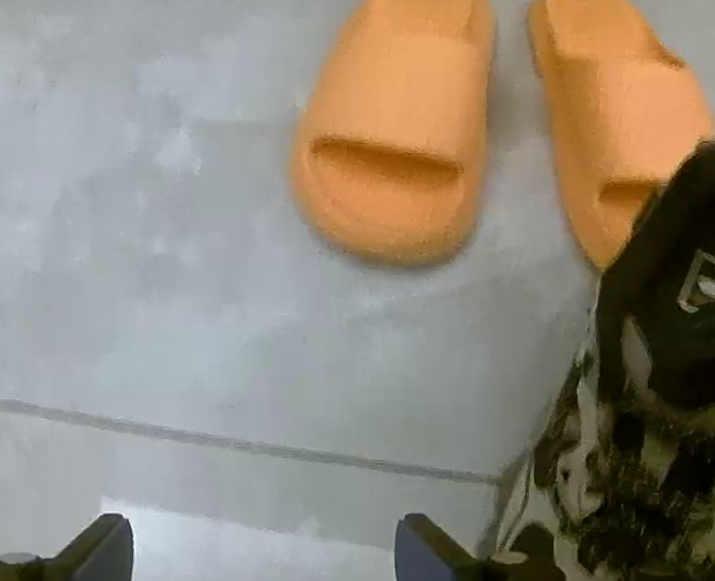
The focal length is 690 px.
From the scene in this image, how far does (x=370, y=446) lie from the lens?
336 millimetres

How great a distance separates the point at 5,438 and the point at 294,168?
22.4 cm

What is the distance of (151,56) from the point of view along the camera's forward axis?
19.04 inches

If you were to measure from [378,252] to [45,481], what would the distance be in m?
0.218

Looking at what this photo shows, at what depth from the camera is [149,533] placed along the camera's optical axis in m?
0.318

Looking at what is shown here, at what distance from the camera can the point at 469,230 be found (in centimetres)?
39.5

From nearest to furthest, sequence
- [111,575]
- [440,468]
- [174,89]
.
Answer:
[111,575]
[440,468]
[174,89]

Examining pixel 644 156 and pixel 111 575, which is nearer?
pixel 111 575

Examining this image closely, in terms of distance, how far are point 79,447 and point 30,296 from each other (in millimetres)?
108

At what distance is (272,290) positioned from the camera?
38.3 cm

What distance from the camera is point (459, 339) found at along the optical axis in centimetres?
36.3

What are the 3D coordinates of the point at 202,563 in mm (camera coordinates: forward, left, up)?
(311, 74, -133)

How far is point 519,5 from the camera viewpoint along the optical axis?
0.493 metres

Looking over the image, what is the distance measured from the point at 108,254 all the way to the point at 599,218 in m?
0.285

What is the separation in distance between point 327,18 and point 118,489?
0.363 meters

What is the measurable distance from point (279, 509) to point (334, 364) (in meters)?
0.082

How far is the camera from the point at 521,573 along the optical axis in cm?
9.7

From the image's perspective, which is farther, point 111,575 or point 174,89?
point 174,89

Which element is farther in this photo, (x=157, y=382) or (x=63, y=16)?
(x=63, y=16)

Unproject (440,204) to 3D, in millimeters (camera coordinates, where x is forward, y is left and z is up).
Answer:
(369, -45, 47)

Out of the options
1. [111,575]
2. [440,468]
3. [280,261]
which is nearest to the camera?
[111,575]

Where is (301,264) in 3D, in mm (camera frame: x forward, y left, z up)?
(390, 32, 15)

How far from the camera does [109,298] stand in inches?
15.14
